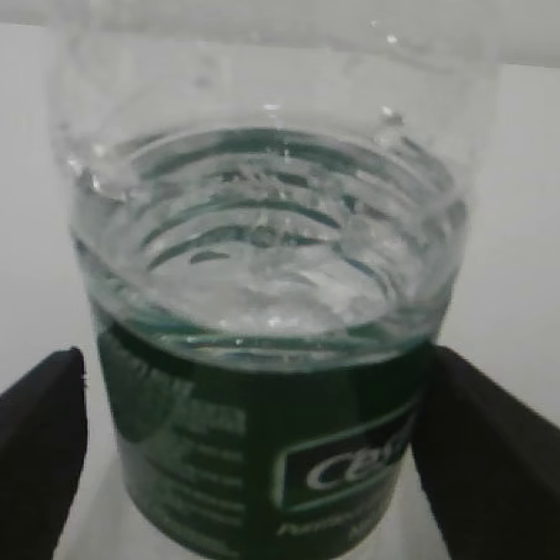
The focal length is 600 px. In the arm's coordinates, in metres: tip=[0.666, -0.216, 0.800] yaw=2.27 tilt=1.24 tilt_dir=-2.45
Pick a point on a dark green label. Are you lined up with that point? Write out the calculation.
Dark green label: pixel (249, 464)
Going straight down, the gripper lands at: (242, 477)
Error right in the image ≈ 0.000 m
Error up in the image ≈ -0.029 m (measured parallel to the ground, though from here the point appears above the landing spot)
Image right, in the arm's axes = (cos(yaw), sin(yaw)) = (cos(2.27), sin(2.27)) = (-0.644, 0.765)
Image up, in the arm's axes = (-sin(yaw), cos(yaw)) = (-0.765, -0.644)
Move = error right × image right + error up × image up = 0.000 × (-0.644, 0.765) + (-0.029) × (-0.765, -0.644) = (0.022, 0.019) m
New position = tip + move = (0.666, -0.216) + (0.022, 0.019) = (0.688, -0.197) m
Length of the move = √(0.022² + 0.019²) = 0.029 m
Lined up (within 0.02 m)? 0.029 ≥ 0.02, so no
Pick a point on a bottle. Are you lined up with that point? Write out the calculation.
Bottle: pixel (268, 128)
Going straight down, the gripper lands at: (242, 477)
Error right in the image ≈ 0.016 m
Error up in the image ≈ 0.182 m
Image right, in the arm's axes = (cos(yaw), sin(yaw)) = (cos(2.27), sin(2.27)) = (-0.644, 0.765)
Image up, in the arm's axes = (-sin(yaw), cos(yaw)) = (-0.765, -0.644)
Move = error right × image right + error up × image up = 0.016 × (-0.644, 0.765) + 0.182 × (-0.765, -0.644) = (-0.150, -0.105) m
New position = tip + move = (0.666, -0.216) + (-0.150, -0.105) = (0.516, -0.321) m
Length of the move = √((-0.150)² + (-0.105)²) = 0.183 m
Lined up (within 0.02 m)? 0.183 ≥ 0.02, so no
